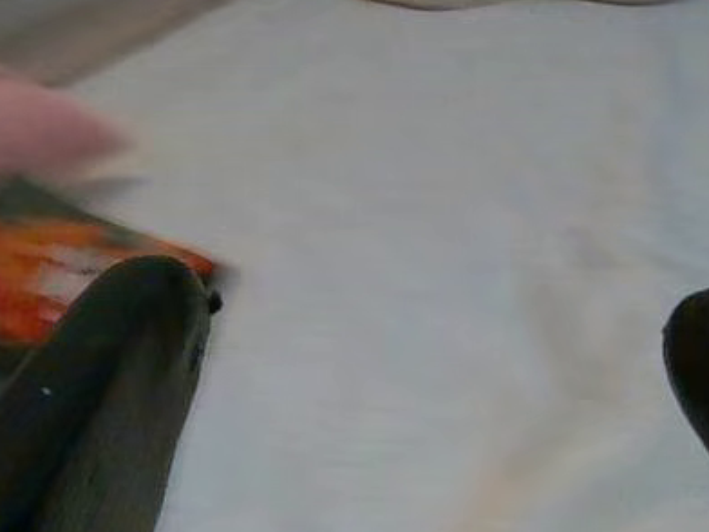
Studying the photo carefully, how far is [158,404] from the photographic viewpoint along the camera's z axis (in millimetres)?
86

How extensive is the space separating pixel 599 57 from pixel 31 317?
665 mm

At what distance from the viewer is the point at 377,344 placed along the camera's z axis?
403 mm

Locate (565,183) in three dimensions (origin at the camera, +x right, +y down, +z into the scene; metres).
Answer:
(0.160, -0.062, 0.552)

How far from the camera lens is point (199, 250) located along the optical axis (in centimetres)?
49.5

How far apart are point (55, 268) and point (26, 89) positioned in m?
0.151

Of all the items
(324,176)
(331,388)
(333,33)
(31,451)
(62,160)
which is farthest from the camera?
(333,33)

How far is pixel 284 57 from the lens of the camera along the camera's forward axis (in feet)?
2.806

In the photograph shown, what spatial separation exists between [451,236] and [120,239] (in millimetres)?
212

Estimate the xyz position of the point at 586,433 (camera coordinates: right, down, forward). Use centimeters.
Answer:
(10.1, 7.3, 31.8)

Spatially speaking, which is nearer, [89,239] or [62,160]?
[89,239]

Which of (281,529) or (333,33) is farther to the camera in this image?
(333,33)

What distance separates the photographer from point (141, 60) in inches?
34.45

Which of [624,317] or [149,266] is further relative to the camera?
[624,317]

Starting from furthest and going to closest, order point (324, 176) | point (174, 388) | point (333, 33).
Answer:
point (333, 33), point (324, 176), point (174, 388)

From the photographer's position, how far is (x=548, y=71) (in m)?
0.778

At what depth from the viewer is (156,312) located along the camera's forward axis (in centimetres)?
8.8

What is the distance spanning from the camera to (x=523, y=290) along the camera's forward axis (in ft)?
1.435

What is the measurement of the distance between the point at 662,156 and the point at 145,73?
56.3 centimetres

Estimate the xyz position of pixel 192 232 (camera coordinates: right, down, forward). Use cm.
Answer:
(-11.3, -2.3, 51.8)

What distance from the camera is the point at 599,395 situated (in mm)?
344

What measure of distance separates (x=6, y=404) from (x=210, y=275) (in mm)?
401

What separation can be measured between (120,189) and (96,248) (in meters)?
0.169
